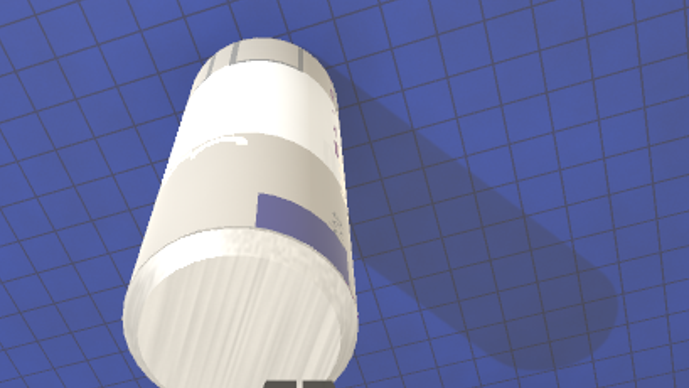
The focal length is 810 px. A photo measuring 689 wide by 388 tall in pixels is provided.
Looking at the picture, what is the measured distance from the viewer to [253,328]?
0.572ft

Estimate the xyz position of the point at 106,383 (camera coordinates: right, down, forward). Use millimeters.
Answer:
(-107, 85, 354)

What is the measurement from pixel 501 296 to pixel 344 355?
0.171 meters

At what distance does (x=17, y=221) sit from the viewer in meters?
0.312

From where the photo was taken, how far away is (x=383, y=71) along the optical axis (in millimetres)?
289

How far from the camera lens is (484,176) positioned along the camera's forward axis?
0.311 m

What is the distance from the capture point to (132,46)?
280mm

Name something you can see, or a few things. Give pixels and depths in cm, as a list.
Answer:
- can [248,237]: 16.6 cm

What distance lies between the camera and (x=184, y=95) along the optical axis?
11.40 inches

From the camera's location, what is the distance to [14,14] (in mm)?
272

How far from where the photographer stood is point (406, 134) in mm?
301

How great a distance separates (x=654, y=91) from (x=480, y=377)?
142mm

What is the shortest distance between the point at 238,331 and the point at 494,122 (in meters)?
0.159

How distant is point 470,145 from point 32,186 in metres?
0.168

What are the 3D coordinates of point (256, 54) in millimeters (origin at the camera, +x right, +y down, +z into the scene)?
(-28, -45, 261)
